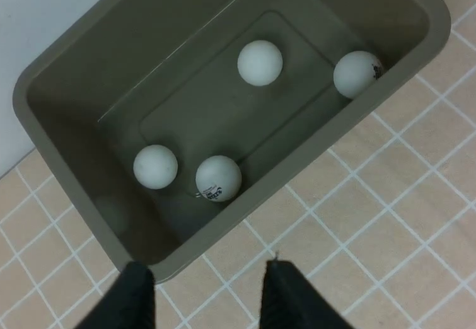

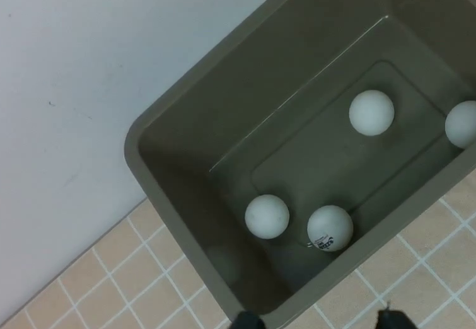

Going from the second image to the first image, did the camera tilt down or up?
Down.
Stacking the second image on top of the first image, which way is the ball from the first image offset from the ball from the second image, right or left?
Left.
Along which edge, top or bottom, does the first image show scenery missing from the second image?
Bottom.
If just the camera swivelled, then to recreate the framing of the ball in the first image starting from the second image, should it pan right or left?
Right.
